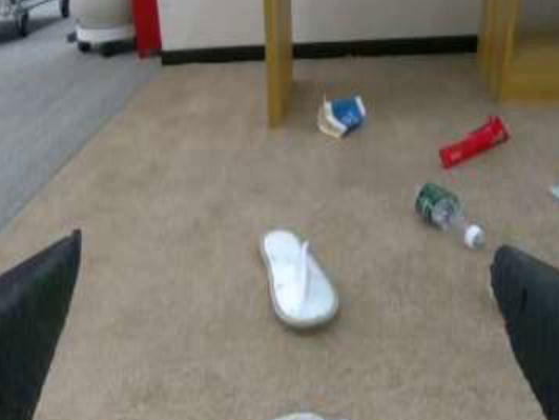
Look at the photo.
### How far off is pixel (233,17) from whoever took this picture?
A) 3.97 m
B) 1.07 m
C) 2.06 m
C

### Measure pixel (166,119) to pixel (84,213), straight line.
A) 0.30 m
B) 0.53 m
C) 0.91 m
B

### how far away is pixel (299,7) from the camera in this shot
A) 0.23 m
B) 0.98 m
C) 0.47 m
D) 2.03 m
D

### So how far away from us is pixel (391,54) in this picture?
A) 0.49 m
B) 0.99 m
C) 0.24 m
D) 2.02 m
D

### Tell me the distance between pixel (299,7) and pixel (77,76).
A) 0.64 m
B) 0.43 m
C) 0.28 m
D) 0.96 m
D

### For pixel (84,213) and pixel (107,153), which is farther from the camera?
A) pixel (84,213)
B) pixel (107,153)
B

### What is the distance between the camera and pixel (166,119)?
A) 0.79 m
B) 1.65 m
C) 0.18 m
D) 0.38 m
B

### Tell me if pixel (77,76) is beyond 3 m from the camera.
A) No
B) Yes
A

